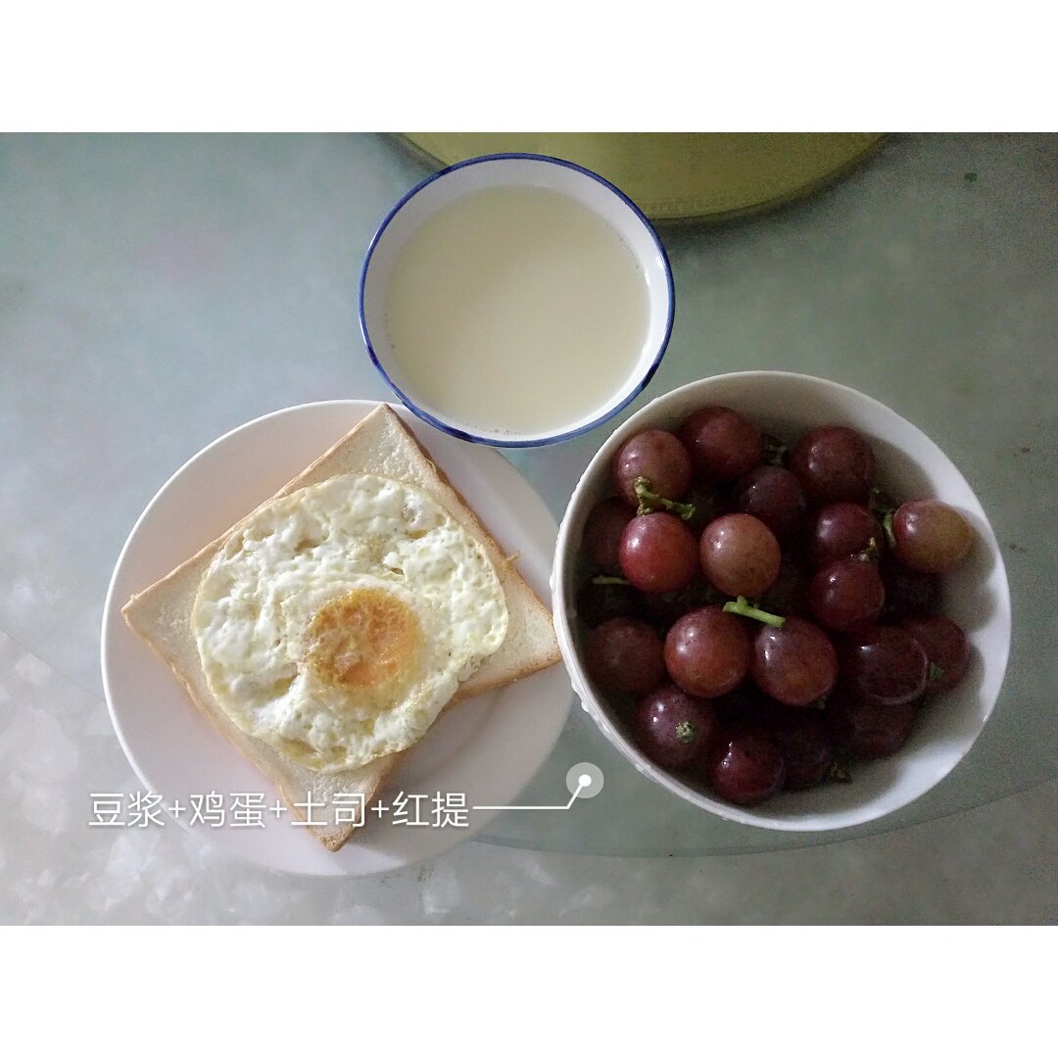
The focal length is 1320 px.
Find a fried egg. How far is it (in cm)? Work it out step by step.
Pixel: (346, 620)
Opposite edges: (213, 692), (479, 546)
Apparent span = √((479 - 213)² + (692 - 546)²) = 303 px
True span ≈ 10.6 cm
Depth = focal length · true span / apparent span = 1320 · 10.6 / 303 = 46.2 cm
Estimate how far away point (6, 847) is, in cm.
50.0
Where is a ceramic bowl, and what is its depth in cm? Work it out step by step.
Pixel: (959, 597)
Opposite edges: (698, 381), (930, 788)
Apparent span = √((930 - 698)² + (788 - 381)²) = 468 px
True span ≈ 13.7 cm
Depth = focal length · true span / apparent span = 1320 · 13.7 / 468 = 38.6 cm
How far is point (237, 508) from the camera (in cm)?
48.0
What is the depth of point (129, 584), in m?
0.47
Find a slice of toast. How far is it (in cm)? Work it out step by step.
Pixel: (369, 779)
Opposite edges: (229, 738), (471, 509)
Apparent span = √((471 - 229)² + (738 - 509)²) = 333 px
True span ≈ 11.7 cm
Depth = focal length · true span / apparent span = 1320 · 11.7 / 333 = 46.4 cm
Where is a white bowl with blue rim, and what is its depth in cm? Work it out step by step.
Pixel: (556, 380)
Opposite edges: (360, 282), (671, 322)
Apparent span = √((671 - 360)² + (322 - 282)²) = 314 px
True span ≈ 11.2 cm
Depth = focal length · true span / apparent span = 1320 · 11.2 / 314 = 47.1 cm
